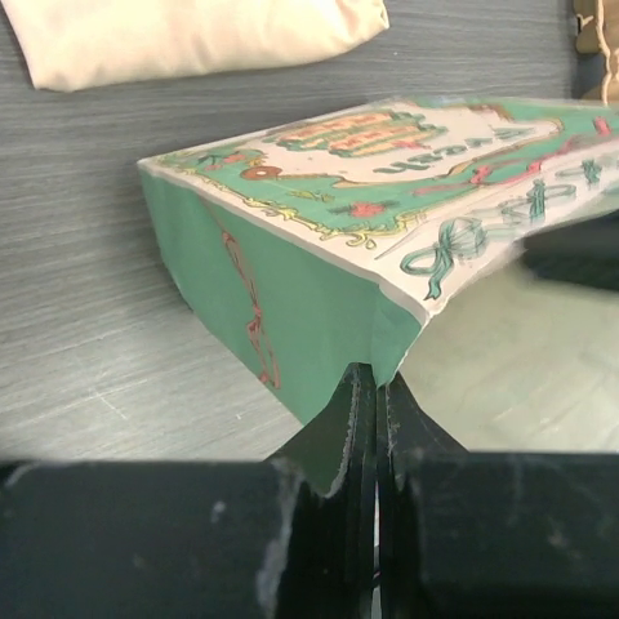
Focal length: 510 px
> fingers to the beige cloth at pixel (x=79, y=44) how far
272 millimetres.
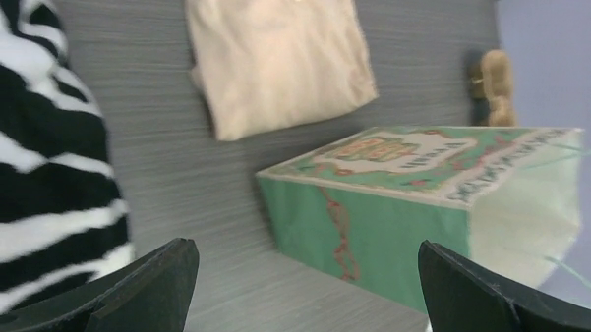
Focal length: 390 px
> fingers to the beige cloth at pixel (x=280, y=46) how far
368 millimetres.
